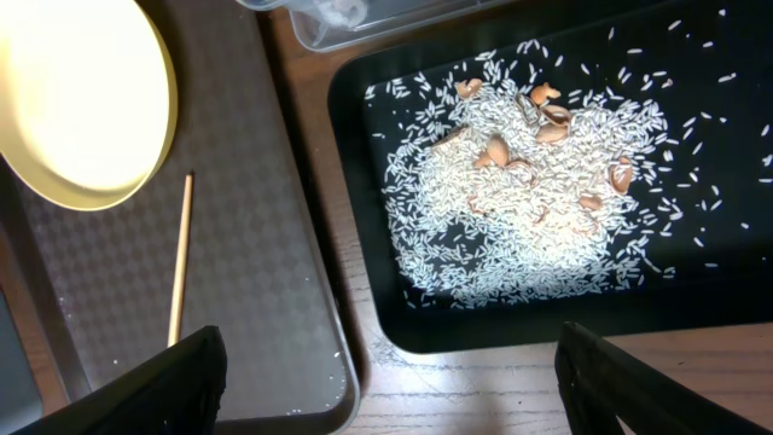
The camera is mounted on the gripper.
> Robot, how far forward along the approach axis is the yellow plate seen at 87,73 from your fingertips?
Close to 26.1 cm.
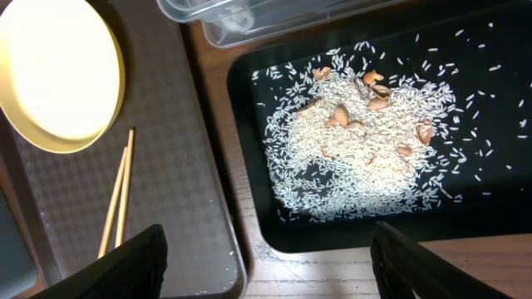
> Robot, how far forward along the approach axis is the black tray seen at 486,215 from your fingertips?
Close to 11.7 cm.
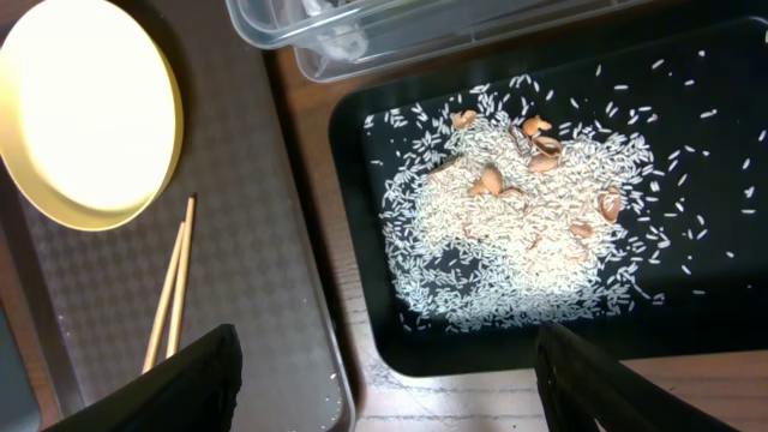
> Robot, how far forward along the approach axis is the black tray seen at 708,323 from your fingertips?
Close to 11.4 cm.
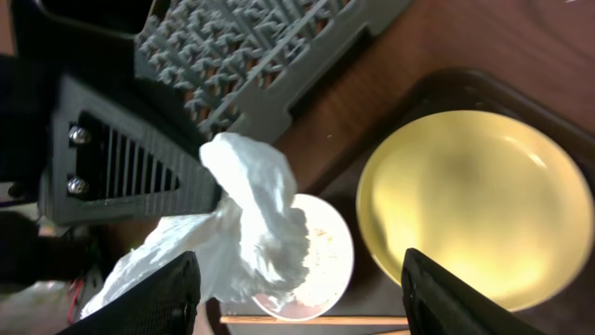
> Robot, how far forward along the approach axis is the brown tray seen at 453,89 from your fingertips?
Close to 26.0 cm.
